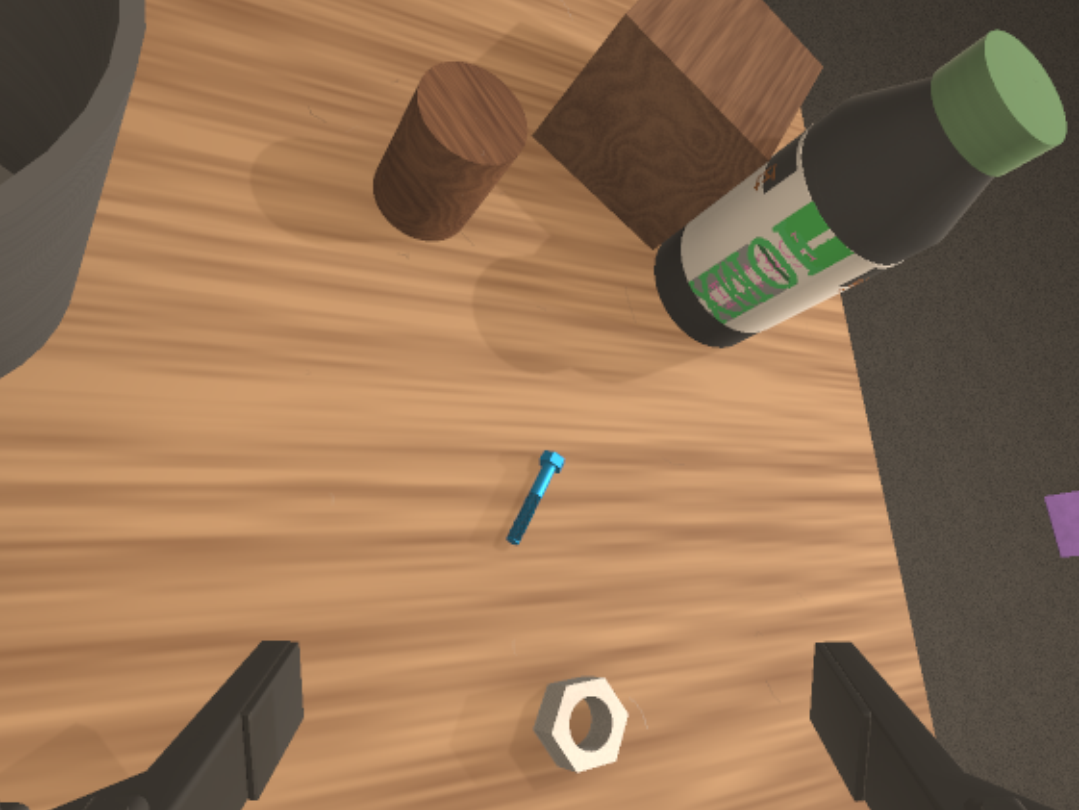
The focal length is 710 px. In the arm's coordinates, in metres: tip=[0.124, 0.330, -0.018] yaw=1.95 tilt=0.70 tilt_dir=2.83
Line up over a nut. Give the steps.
Nut: pixel (599, 730)
Going straight down, the gripper lands at: (448, 668)
Gap right in the image ≈ 0.039 m
Gap up in the image ≈ -0.015 m
Image right, in the arm's axes = (cos(yaw), sin(yaw)) = (cos(1.95), sin(1.95)) = (-0.370, 0.929)
Image up, in the arm's axes = (-sin(yaw), cos(yaw)) = (-0.929, -0.370)
Move = gap right × image right + gap up × image up = 0.039 × (-0.370, 0.929) + (-0.015) × (-0.929, -0.370) = (0.000, 0.042) m
Goal = tip + move = (0.124, 0.330) + (0.000, 0.042) = (0.124, 0.372) m
Length of the move = √(0.000² + 0.042²) = 0.042 m
Lined up to begin with (within 0.02 m)? 0.042 ≥ 0.02, so no
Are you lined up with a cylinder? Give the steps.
Cylinder: pixel (449, 151)
Going straight down, the gripper lands at: (448, 668)
Gap right in the image ≈ -0.022 m
Gap up in the image ≈ 0.115 m
Image right, in the arm's axes = (cos(yaw), sin(yaw)) = (cos(1.95), sin(1.95)) = (-0.370, 0.929)
Image up, in the arm's axes = (-sin(yaw), cos(yaw)) = (-0.929, -0.370)
Move = gap right × image right + gap up × image up = -0.022 × (-0.370, 0.929) + 0.115 × (-0.929, -0.370) = (-0.099, -0.063) m
Goal = tip + move = (0.124, 0.330) + (-0.099, -0.063) = (0.025, 0.267) m
Length of the move = √((-0.099)² + (-0.063)²) = 0.117 m
Lined up (within 0.02 m)? 0.117 ≥ 0.02, so no
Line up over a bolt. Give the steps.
Bolt: pixel (535, 495)
Going straight down, the gripper lands at: (448, 668)
Gap right in the image ≈ 0.021 m
Gap up in the image ≈ 0.043 m
Image right, in the arm's axes = (cos(yaw), sin(yaw)) = (cos(1.95), sin(1.95)) = (-0.370, 0.929)
Image up, in the arm's axes = (-sin(yaw), cos(yaw)) = (-0.929, -0.370)
Move = gap right × image right + gap up × image up = 0.021 × (-0.370, 0.929) + 0.043 × (-0.929, -0.370) = (-0.048, 0.004) m
Goal = tip + move = (0.124, 0.330) + (-0.048, 0.004) = (0.076, 0.334) m
Length of the move = √((-0.048)² + 0.004²) = 0.048 m
Lined up to begin with (within 0.02 m)? 0.048 ≥ 0.02, so no
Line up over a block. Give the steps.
Block: pixel (681, 97)
Going straight down, the gripper lands at: (448, 668)
Gap right in the image ≈ 0.041 m
Gap up in the image ≈ 0.149 m
Image right, in the arm's axes = (cos(yaw), sin(yaw)) = (cos(1.95), sin(1.95)) = (-0.370, 0.929)
Image up, in the arm's axes = (-sin(yaw), cos(yaw)) = (-0.929, -0.370)
Move = gap right × image right + gap up × image up = 0.041 × (-0.370, 0.929) + 0.149 × (-0.929, -0.370) = (-0.154, -0.017) m
Goal = tip + move = (0.124, 0.330) + (-0.154, -0.017) = (-0.030, 0.313) m
Length of the move = √((-0.154)² + (-0.017)²) = 0.155 m
Lined up to begin with (within 0.02 m)? 0.155 ≥ 0.02, so no
